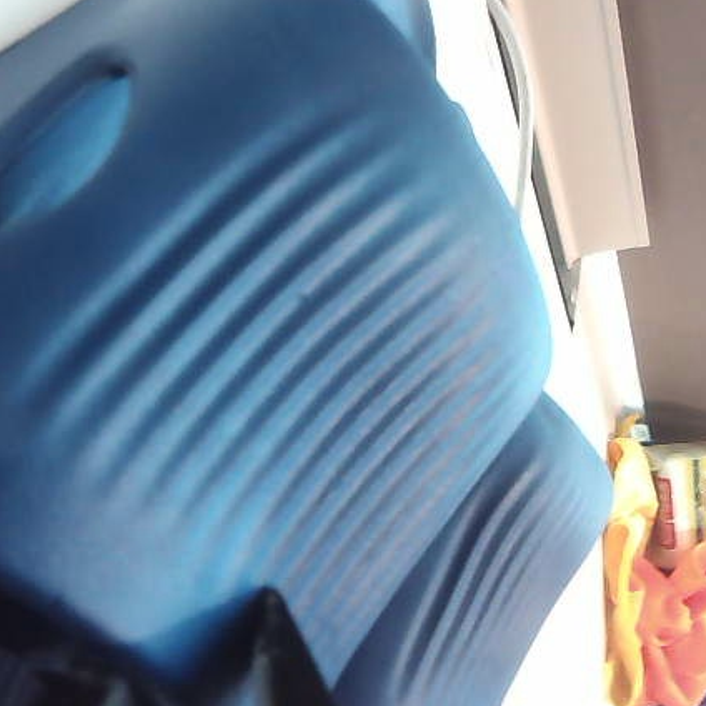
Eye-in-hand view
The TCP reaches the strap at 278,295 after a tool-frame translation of 0.9 cm right, 3.2 cm up and 2.5 cm forward.
